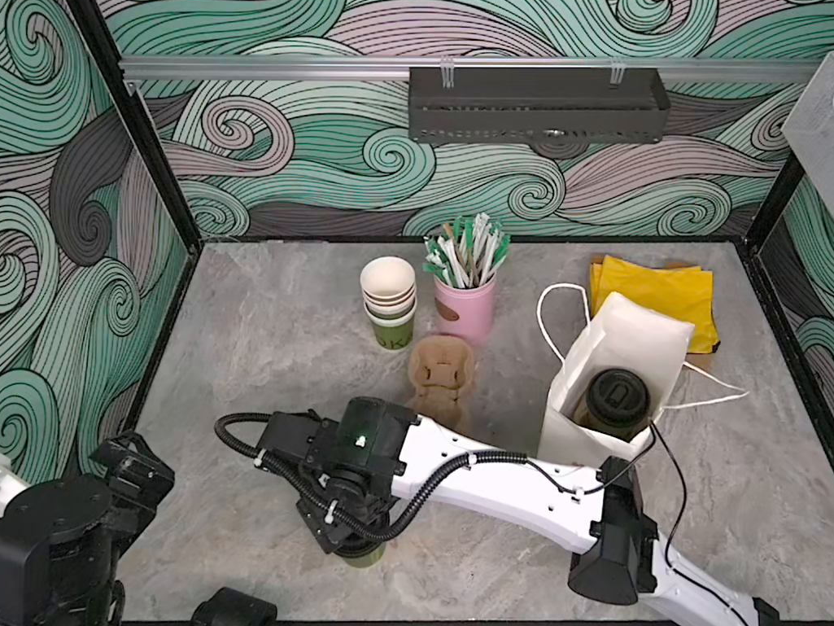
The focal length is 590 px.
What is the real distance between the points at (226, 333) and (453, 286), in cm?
44.1
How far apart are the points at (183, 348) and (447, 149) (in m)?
0.60
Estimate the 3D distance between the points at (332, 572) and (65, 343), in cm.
51.6
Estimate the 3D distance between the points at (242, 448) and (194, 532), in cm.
40.0
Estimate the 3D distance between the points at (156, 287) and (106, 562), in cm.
84.8
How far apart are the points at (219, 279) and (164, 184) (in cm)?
20.7
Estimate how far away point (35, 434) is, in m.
0.81
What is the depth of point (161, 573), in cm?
82.3
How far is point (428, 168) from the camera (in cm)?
115.2
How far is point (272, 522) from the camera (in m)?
0.87
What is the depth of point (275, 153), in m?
1.12
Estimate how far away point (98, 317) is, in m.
0.95
